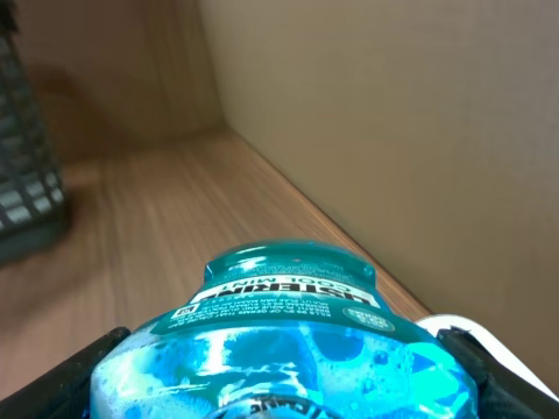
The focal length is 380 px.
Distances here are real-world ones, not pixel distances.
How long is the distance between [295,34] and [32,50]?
555mm

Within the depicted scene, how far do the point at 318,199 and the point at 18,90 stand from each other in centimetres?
37.1

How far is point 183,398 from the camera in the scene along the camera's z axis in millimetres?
64

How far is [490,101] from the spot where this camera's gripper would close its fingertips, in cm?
17.7

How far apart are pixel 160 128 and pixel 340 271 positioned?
2.596 feet

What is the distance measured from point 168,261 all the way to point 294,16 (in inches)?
11.54

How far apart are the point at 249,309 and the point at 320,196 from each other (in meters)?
0.39

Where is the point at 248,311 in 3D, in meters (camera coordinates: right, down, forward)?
(-0.006, 0.021, 0.076)

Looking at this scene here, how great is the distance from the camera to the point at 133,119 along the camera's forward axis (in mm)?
794

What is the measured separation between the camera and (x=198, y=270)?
1.294 ft

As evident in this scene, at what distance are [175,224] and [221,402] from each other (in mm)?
444

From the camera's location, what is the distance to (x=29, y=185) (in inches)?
17.97

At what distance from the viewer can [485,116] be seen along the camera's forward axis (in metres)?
0.20

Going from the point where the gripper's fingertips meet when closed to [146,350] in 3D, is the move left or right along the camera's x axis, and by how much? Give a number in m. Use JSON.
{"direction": "left", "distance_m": 0.027}

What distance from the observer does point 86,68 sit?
2.387 ft

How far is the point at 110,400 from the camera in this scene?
0.07 m

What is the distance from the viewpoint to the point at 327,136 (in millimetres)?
400

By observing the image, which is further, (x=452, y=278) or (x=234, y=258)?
(x=452, y=278)

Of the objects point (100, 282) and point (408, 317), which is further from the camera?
point (100, 282)

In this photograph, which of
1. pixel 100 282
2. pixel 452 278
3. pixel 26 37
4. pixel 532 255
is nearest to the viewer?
pixel 532 255

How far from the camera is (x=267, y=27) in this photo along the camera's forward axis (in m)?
0.47

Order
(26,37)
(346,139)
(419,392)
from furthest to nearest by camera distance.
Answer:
(26,37), (346,139), (419,392)

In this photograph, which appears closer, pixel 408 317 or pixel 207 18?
pixel 408 317

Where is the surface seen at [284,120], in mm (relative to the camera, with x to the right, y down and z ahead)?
(7, -120, 508)

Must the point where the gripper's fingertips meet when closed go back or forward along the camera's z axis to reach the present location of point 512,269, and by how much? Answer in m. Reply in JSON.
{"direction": "forward", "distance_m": 0.122}

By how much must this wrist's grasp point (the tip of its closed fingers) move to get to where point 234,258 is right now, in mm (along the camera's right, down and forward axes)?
(-14, -20, 14)

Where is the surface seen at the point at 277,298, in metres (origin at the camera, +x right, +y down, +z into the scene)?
(0.000, 0.019, 0.082)
